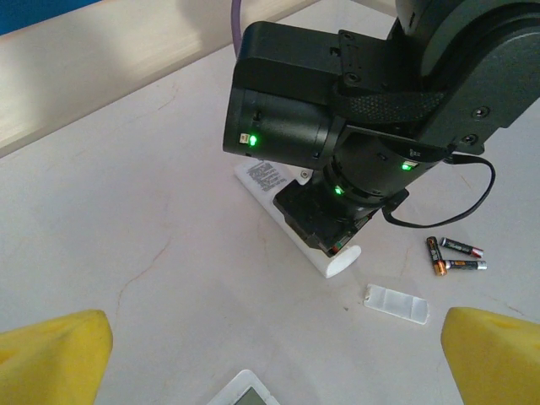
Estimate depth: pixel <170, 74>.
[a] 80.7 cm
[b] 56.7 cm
[b] 56.7 cm
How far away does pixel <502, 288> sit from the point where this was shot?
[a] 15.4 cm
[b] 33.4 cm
[b] 33.4 cm
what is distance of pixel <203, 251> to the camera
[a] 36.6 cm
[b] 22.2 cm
[a] 36.6 cm
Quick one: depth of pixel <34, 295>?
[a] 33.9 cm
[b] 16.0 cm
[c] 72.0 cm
[a] 33.9 cm
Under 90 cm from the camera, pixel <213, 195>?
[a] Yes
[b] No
[a] Yes
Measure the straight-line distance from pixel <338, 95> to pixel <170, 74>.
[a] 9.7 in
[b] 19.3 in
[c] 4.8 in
[b] 19.3 in
